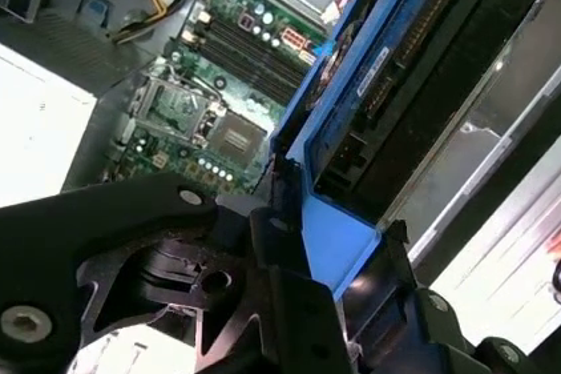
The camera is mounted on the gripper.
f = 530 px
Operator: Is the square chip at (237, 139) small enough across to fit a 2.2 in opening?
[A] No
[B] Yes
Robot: [B] Yes
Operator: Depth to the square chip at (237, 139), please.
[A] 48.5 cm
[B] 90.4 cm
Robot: [A] 48.5 cm
